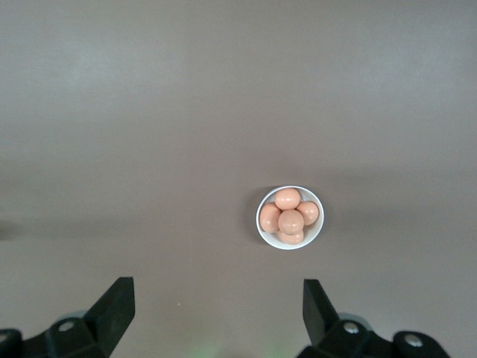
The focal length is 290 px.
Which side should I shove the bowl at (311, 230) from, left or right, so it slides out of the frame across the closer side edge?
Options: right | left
left
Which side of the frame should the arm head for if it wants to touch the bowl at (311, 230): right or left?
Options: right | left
right
